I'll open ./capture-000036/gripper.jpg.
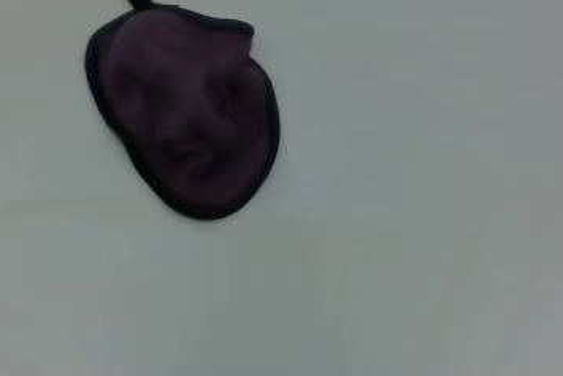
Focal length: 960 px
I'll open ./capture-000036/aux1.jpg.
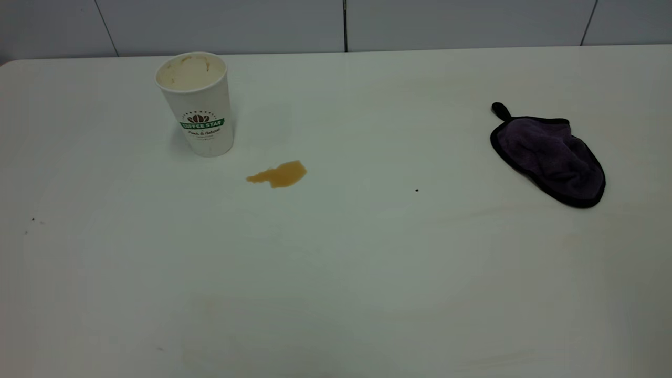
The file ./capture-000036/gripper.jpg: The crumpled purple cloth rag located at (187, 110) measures 0.14 m across.
